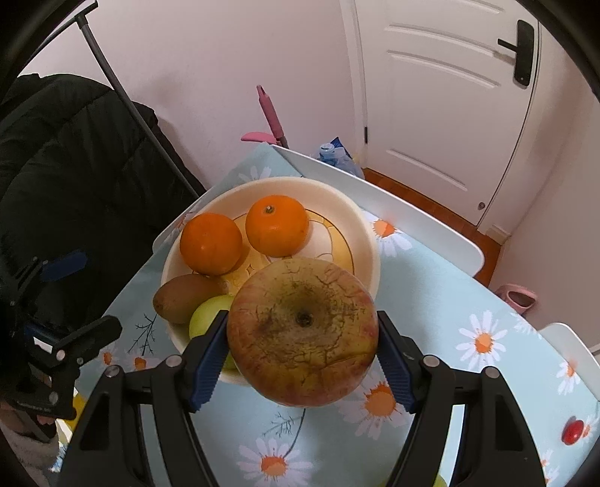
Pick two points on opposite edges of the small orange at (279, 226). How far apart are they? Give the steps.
True size ≈ 5.6 cm
Endpoints: (245, 226), (308, 226)
Size in the image = 308 - 245 = 63 px
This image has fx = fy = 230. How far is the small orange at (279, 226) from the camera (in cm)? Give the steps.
Distance from the camera = focal length · true size / size in the image = 230 · 5.6 / 63 = 20.4 cm
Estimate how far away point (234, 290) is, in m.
0.208
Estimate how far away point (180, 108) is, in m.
0.487
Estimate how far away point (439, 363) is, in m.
0.066
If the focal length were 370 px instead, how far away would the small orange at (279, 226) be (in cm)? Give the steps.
Distance from the camera = focal length · true size / size in the image = 370 · 5.6 / 63 = 32.9 cm
